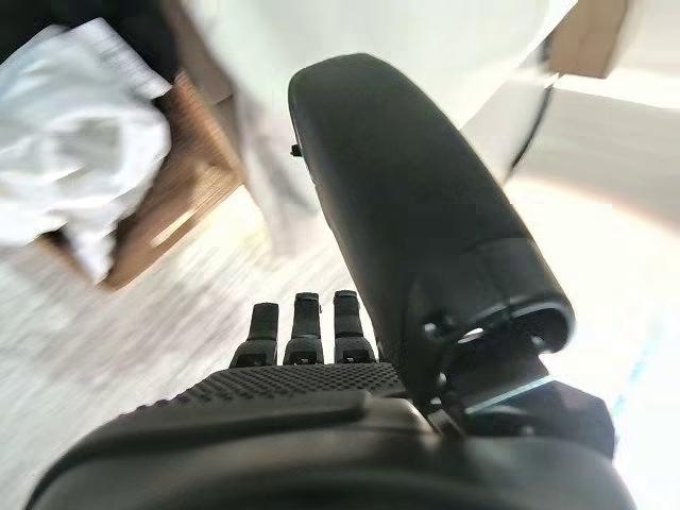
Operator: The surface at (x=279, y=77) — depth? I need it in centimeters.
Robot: 42.1 centimeters
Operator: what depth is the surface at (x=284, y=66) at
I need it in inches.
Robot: 16.2 inches
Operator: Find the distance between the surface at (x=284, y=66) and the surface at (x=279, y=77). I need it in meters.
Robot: 0.014 meters
